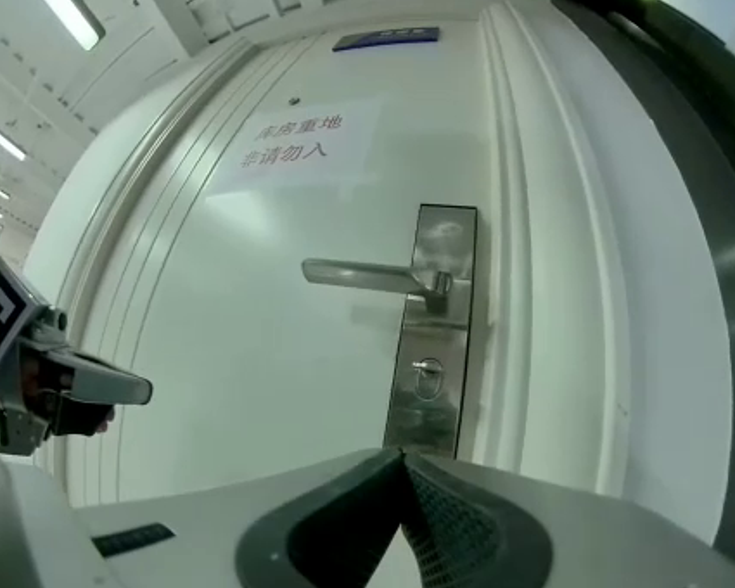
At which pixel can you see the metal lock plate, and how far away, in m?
(445, 236), 0.286 m

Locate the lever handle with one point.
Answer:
[367,274]

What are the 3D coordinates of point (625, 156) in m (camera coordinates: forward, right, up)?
(0.235, 0.339, 0.204)

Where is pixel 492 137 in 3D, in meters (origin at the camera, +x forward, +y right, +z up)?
(0.327, 0.171, 0.234)

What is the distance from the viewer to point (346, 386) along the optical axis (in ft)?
0.838

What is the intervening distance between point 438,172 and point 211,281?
352mm

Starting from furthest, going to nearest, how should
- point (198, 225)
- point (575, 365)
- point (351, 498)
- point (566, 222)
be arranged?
point (198, 225), point (566, 222), point (575, 365), point (351, 498)

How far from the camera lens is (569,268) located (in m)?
0.190

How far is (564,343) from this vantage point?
0.171 meters

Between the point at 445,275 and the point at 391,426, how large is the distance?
146mm

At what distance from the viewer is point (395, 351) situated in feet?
0.841

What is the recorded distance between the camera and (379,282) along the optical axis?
21.9 cm

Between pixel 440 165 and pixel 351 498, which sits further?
pixel 440 165

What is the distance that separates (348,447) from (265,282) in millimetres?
223

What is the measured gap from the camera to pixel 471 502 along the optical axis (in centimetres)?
5.8

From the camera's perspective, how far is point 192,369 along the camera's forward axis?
318 mm

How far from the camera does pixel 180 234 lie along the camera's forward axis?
43.7cm

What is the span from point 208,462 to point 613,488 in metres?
0.413

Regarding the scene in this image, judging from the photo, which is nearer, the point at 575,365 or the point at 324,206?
the point at 575,365
